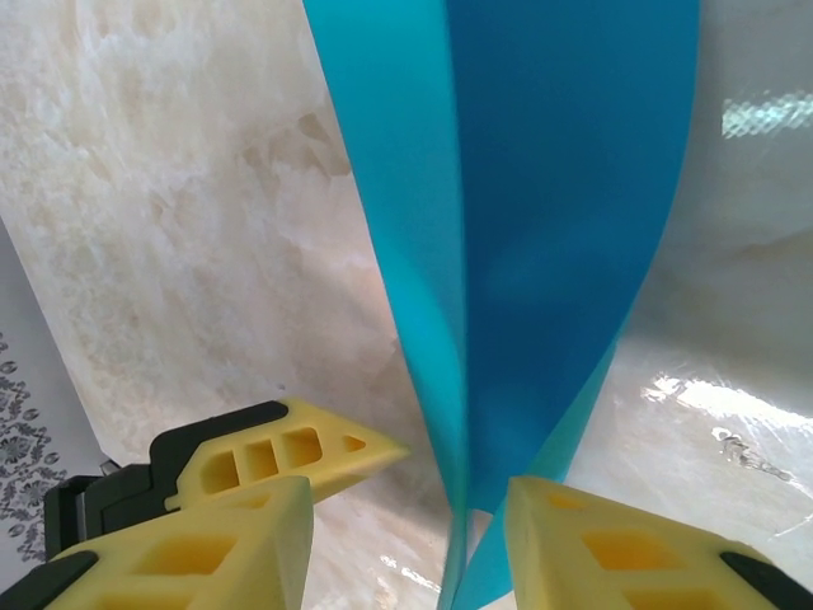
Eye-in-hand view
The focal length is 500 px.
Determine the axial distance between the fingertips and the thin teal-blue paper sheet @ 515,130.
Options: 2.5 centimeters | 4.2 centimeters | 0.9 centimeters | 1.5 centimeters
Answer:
4.2 centimeters
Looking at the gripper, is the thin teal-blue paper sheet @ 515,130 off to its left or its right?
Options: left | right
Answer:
right
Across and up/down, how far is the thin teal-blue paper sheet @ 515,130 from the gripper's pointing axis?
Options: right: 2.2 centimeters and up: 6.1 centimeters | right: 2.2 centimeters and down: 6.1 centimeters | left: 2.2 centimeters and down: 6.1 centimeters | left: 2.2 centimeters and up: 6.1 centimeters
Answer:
right: 2.2 centimeters and up: 6.1 centimeters
